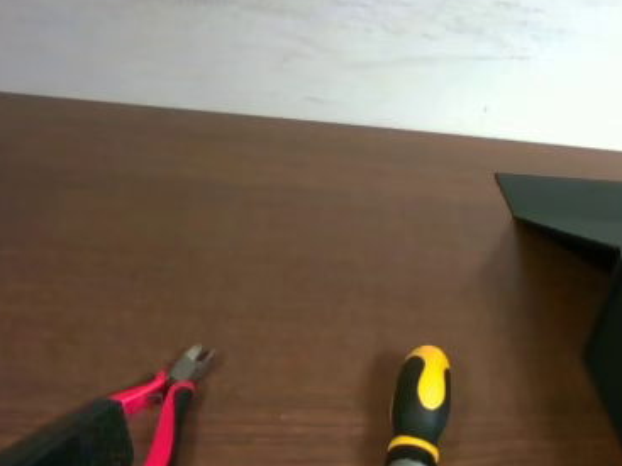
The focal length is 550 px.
### Which is nearer to the camera, would you say: the surface at <394, 180> or the surface at <33, 283>?
The surface at <33, 283>.

### I'd like to know the distance between the surface at <361, 432> and the surface at <288, 153>. A rough figure will do.
33 cm.

### How far off is the surface at <582, 187> from whoever took this picture? A rough figure will do.
52 cm.

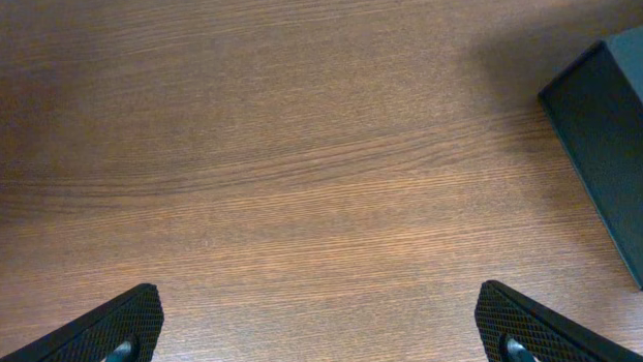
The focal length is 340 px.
### Which is nearer to the camera, would you say: the surface at <58, 252> or the surface at <610, 100>?
The surface at <610, 100>.

### I'd like to know the distance between the surface at <610, 100> and the surface at <58, 252>. A rough figure will do.
48 cm.

### How far off is the surface at <361, 37> from whoever took this picture? A rough figure will do.
34 cm.

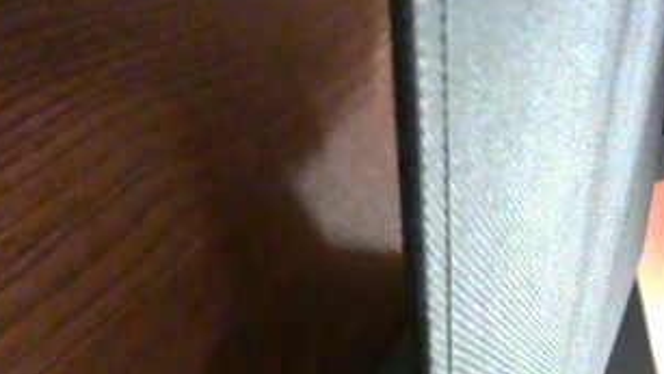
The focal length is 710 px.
### Which is nearer to the camera, would you say: the surface at <107, 7> or the surface at <325, 249>?
The surface at <107, 7>.

### I'd like to know the distance between the surface at <325, 249> and the surface at <275, 204>. A rough figure will do.
3 cm.

### How far off is the surface at <202, 310> from whoever took this picture? A rough figure will do.
19 cm.

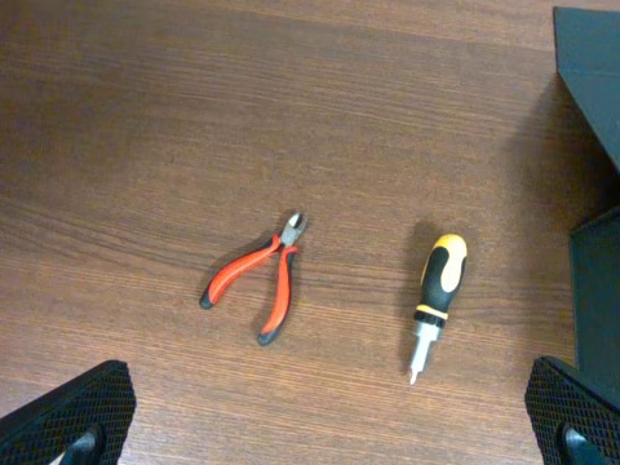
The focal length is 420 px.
### Which is nearer to the camera, would you say: the surface at <97, 84> or the surface at <575, 317>?
The surface at <575, 317>.

### I'd like to know the distance between the surface at <97, 53> and the surface at <575, 317>. A rough figure will do.
50 cm.

### How far off is the surface at <3, 238> from whoever took this picture? A rough figure will do.
37 cm.

